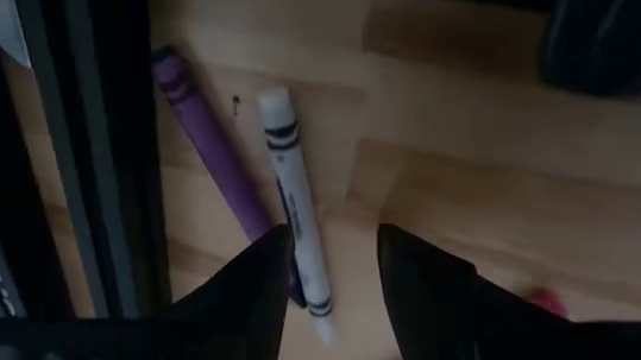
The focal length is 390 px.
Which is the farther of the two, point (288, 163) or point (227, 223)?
point (227, 223)

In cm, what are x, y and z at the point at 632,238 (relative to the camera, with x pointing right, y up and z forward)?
(7.3, -1.4, 9.2)

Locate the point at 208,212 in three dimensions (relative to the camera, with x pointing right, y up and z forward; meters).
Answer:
(-0.035, -0.010, 0.120)

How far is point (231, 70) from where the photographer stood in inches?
3.75

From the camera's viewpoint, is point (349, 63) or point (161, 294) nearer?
point (349, 63)

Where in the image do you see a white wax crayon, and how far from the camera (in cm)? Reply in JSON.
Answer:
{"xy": [294, 215], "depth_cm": 10.8}

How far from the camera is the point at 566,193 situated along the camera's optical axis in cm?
9.1

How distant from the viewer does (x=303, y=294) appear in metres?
0.126

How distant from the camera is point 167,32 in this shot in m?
0.094

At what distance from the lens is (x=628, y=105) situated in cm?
7.9

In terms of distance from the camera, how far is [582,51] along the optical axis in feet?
0.186

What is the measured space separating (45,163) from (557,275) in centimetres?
16.2

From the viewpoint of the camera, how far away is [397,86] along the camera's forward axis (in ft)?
0.288

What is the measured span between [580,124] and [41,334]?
0.097m

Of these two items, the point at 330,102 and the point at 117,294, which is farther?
the point at 117,294

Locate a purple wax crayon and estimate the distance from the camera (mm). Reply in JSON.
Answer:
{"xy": [214, 168], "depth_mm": 107}

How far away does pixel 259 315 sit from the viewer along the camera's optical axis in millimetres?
64

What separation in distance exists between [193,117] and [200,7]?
0.027 metres

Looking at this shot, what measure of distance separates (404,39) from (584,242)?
0.066 m
